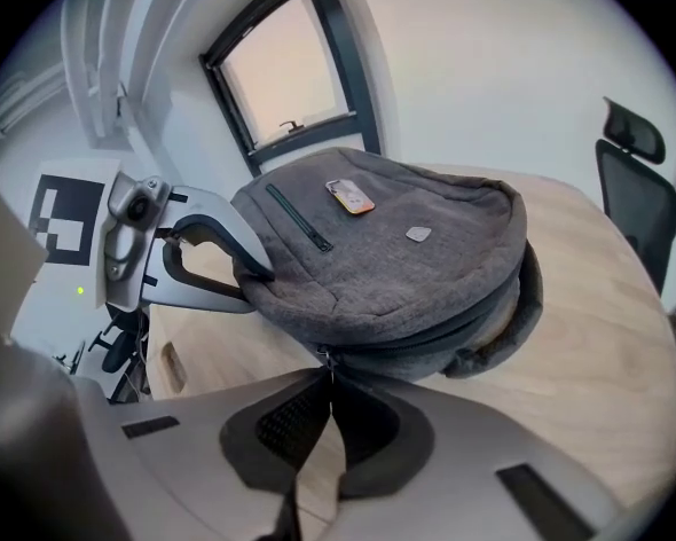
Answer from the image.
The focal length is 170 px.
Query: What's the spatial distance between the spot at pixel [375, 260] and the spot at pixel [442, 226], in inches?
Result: 3.2 in
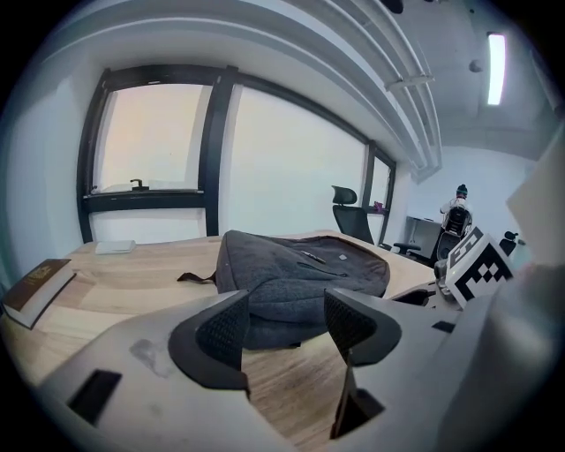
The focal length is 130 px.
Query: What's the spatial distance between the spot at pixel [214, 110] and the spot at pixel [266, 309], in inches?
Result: 36.4 in
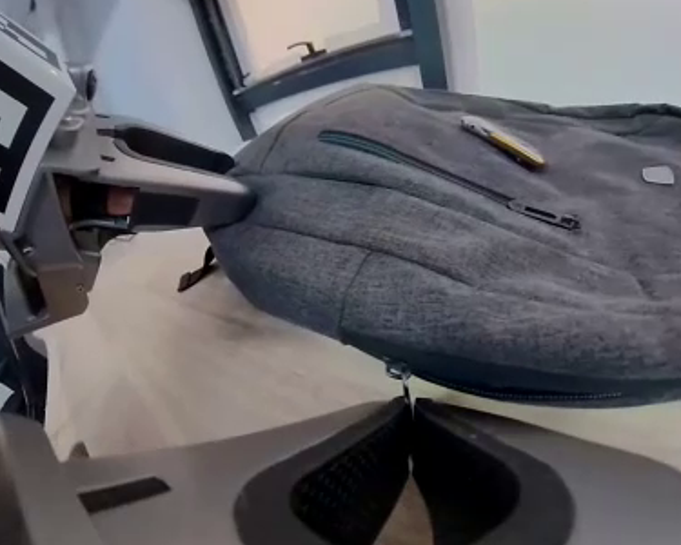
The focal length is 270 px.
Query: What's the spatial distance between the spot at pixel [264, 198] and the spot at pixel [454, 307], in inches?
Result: 5.1 in
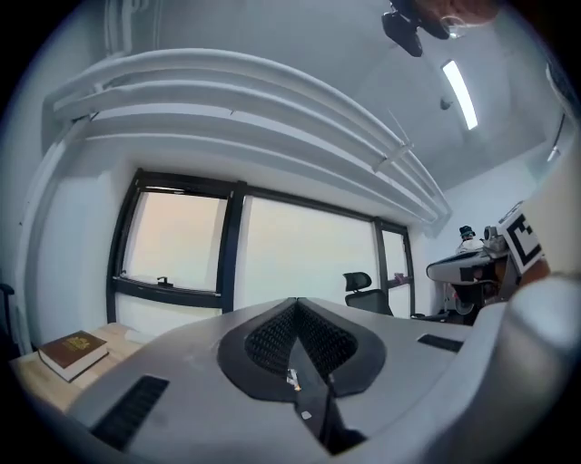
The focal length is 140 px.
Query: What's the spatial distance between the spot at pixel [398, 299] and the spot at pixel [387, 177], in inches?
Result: 64.1 in
